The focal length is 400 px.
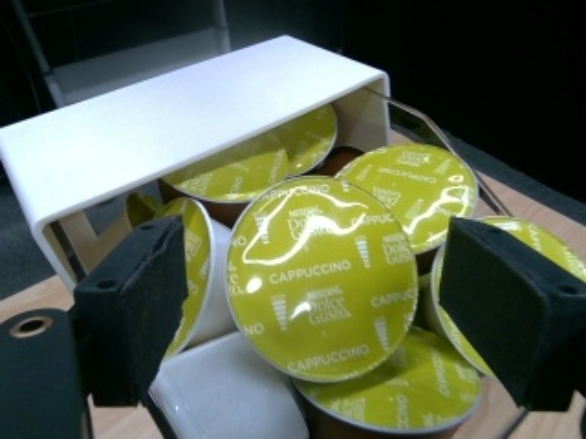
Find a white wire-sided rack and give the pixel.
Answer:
(162, 117)

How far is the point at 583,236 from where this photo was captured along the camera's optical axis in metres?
0.432

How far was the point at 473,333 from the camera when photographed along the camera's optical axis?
0.086 metres

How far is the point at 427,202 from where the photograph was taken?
0.133 metres

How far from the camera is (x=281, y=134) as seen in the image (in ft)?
0.542

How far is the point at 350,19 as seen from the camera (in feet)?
5.427

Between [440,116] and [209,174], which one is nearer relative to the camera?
[209,174]

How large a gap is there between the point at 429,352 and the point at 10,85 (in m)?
1.575

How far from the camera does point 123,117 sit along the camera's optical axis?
139 millimetres

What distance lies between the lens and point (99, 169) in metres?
0.116

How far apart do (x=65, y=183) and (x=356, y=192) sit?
83 mm

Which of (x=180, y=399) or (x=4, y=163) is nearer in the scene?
(x=180, y=399)

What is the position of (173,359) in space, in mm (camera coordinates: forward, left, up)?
(106, 33, -38)

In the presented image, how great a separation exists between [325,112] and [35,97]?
71.10 inches

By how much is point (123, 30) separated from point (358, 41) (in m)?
0.975

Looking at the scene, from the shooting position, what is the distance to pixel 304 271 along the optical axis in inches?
3.98

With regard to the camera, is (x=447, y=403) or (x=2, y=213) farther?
(x=2, y=213)

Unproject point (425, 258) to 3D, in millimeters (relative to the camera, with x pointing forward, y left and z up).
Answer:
(125, -41, -12)
